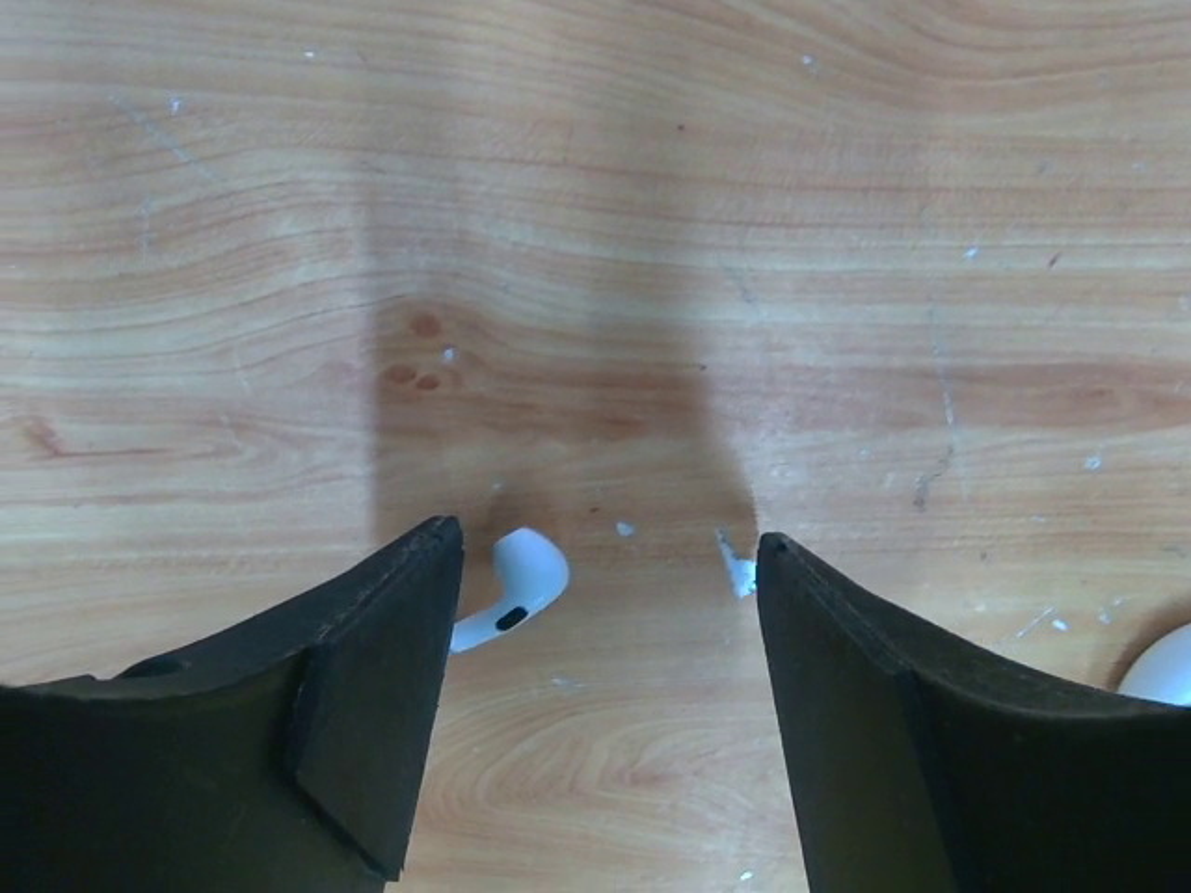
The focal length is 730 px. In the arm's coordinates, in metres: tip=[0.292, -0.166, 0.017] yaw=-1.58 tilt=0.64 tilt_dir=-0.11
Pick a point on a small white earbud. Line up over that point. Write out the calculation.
Small white earbud: at (531, 566)
Where the gripper would land: (601, 533)
Offset right in the image ≈ -0.015 m
Offset up in the image ≈ -0.006 m
Image right, in the arm's axes = (cos(yaw), sin(yaw)) = (cos(-1.58), sin(-1.58)) = (-0.009, -1.000)
Image up, in the arm's axes = (-sin(yaw), cos(yaw)) = (1.000, -0.009)
Move = offset right × image right + offset up × image up = -0.015 × (-0.009, -1.000) + (-0.006) × (1.000, -0.009) = (-0.006, 0.015) m
Target = tip + move = (0.292, -0.166) + (-0.006, 0.015) = (0.286, -0.151) m
Distance to move = √((-0.006)² + 0.015²) = 0.016 m
Lined up to begin with (within 0.02 m)? 0.016 < 0.02, so yes
